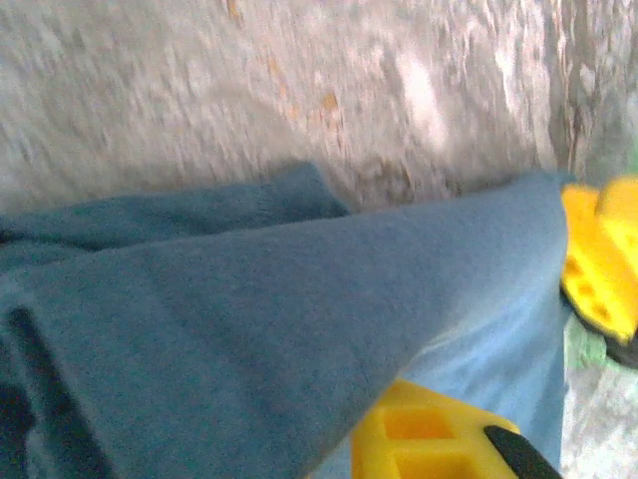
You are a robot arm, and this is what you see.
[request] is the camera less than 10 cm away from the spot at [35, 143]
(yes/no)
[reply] yes
